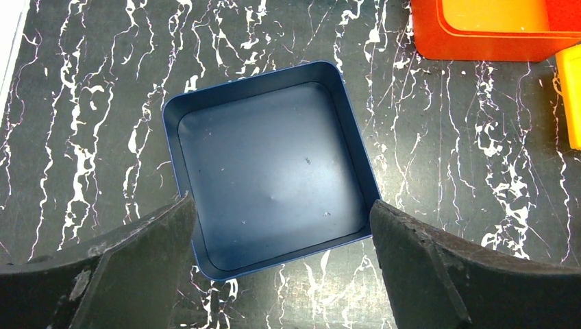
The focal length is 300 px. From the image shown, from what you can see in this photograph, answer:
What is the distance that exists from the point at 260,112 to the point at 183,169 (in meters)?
0.108

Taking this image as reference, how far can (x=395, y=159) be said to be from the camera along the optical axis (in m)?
0.351

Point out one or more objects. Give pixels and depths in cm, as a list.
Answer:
- dark blue tray (356, 130): 29.9 cm

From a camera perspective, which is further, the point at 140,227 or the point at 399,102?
the point at 399,102

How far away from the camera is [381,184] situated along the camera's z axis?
345mm

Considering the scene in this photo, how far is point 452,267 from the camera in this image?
0.248ft

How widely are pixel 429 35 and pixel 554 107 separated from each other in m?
0.193

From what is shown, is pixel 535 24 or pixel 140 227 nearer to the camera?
pixel 140 227

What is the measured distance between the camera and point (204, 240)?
1.059 feet

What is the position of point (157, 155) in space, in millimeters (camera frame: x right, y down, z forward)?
(-146, -14, 336)

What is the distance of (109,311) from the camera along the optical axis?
0.077 meters

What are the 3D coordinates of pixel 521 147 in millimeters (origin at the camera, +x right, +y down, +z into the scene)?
(292, -24, 362)

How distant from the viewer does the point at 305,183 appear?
33.8 cm

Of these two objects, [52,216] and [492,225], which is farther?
[492,225]

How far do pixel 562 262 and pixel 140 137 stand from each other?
513mm

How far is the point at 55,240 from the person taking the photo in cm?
31.7

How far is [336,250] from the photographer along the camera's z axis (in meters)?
0.332

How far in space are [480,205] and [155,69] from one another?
0.418 m
